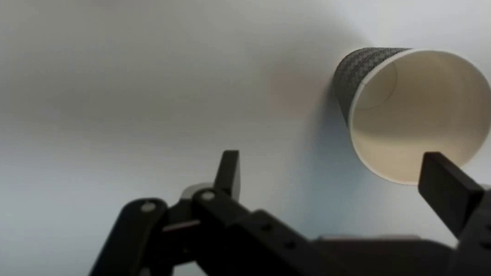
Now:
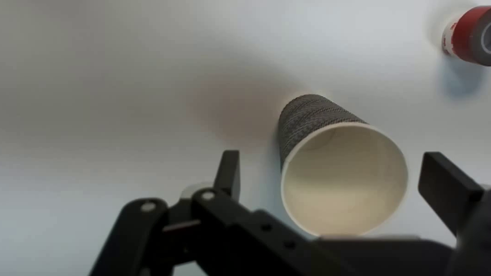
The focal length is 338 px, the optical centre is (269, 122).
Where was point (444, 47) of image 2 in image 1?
out of view
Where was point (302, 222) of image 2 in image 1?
[367, 158]
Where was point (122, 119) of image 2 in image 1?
[177, 52]
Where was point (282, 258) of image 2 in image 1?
on the gripper
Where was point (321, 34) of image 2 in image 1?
out of view
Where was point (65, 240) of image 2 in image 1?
[101, 173]
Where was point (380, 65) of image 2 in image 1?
[452, 28]
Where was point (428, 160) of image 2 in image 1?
on the gripper
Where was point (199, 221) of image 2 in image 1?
on the gripper
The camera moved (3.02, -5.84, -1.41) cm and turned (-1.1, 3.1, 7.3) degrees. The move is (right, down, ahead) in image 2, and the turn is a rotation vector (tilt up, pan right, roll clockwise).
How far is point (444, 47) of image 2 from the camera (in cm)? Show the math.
In image 1: out of view, so can't triangulate
Estimated depth ~ 33.7 cm
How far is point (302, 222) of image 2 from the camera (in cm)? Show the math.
In image 1: (367, 158)
Lens distortion: small
With the camera's turn undone = (367, 158) rotated by (1.1, -3.1, -7.3) degrees = (351, 140)
Shift in y = 140 - 222 = -82 px
Pixels from centre = 140 - 122 = 18 px
Depth = (focal length * move down - pixels from centre * move ahead) / shift = (338 * (-5.84) - 18 * (-1.41)) / (-82) = (-1973.92 - (-25.38)) / (-82) = -1948.54 / (-82) = 23.8 cm
